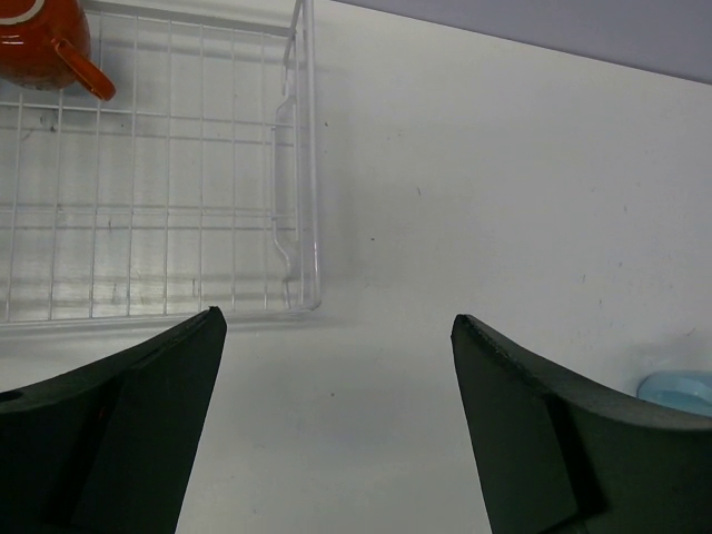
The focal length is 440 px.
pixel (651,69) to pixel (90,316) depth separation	240 mm
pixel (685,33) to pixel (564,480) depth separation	462 mm
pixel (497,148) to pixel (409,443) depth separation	80 mm
